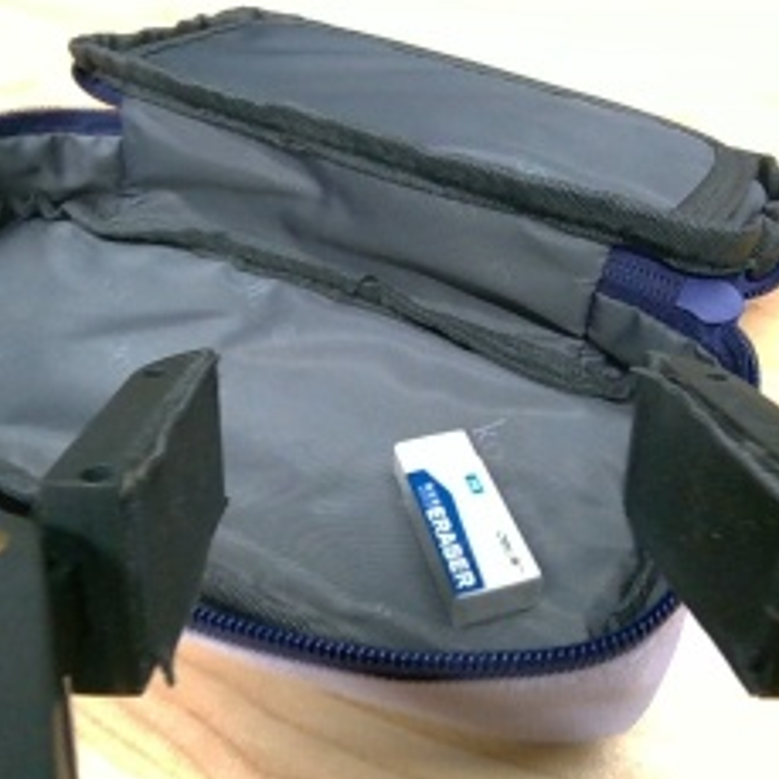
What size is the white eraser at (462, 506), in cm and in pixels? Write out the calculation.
True size: about 4.3 cm
Edge pixels: (435, 436), (504, 613)
Size in the image = sqrt((504 - 435)^2 + (613 - 436)^2) = 190 px
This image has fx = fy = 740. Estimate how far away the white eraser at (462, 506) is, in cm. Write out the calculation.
Distance from the camera = focal length * true size / size in the image = 740 * 4.3 / 190 = 16.7 cm
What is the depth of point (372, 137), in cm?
18.4
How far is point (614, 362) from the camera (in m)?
0.187
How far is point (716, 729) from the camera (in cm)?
14.8
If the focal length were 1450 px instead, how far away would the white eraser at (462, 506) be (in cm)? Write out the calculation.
Distance from the camera = focal length * true size / size in the image = 1450 * 4.3 / 190 = 32.8 cm
